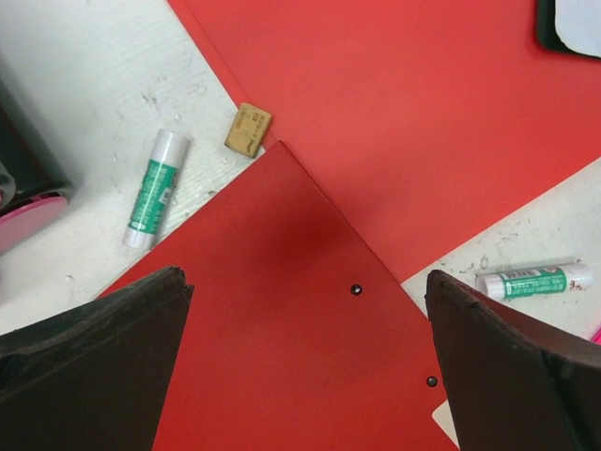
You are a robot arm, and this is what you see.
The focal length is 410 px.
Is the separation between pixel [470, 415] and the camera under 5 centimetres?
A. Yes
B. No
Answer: B.
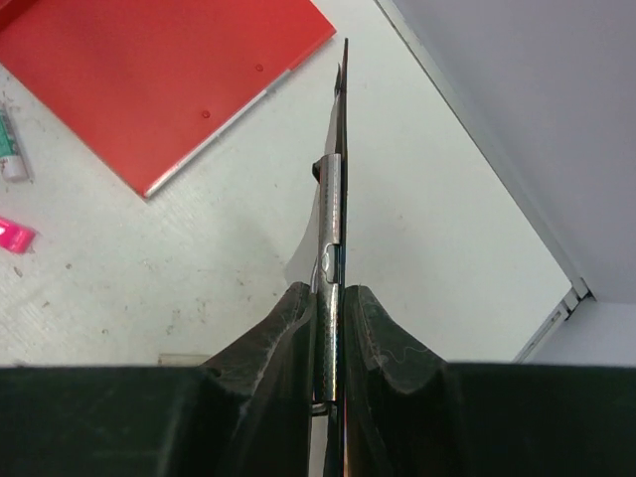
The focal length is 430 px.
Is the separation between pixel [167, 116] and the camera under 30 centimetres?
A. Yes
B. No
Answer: B.
